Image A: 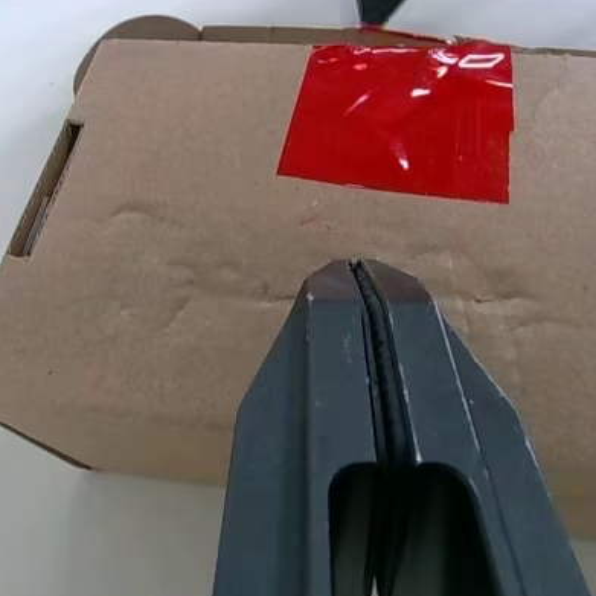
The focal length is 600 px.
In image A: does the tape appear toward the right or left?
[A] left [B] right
B
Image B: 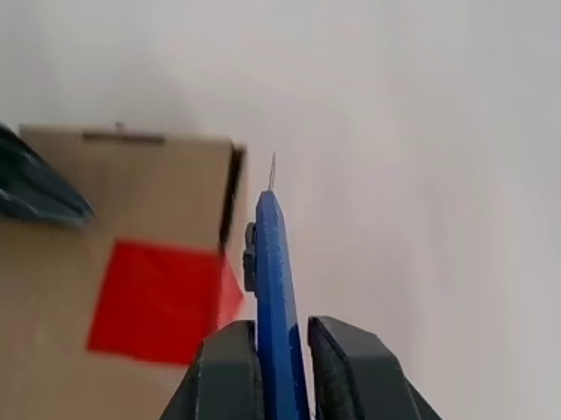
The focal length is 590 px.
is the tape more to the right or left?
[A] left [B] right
A
